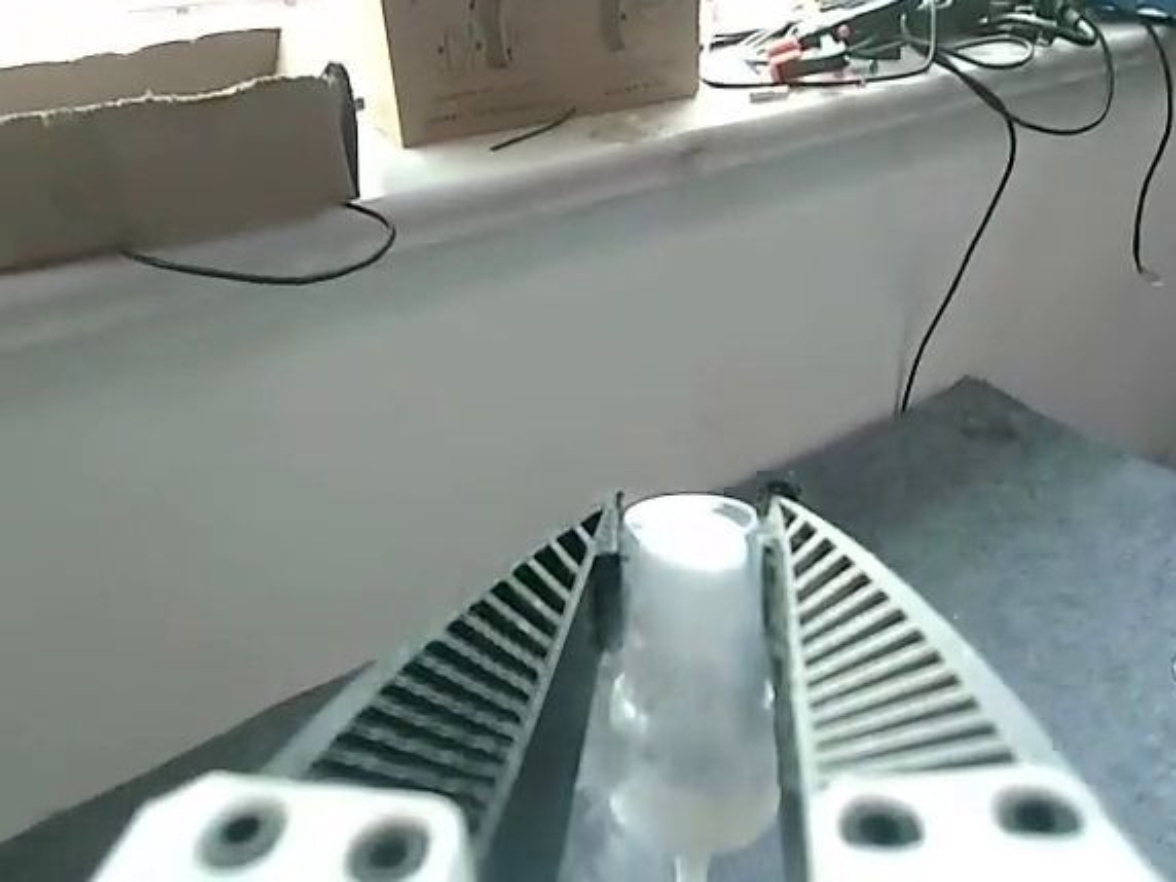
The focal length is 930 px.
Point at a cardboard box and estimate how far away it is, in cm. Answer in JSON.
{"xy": [515, 9], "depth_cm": 45.6}
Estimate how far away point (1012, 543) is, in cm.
58.8
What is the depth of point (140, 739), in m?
0.459
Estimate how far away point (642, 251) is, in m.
0.525
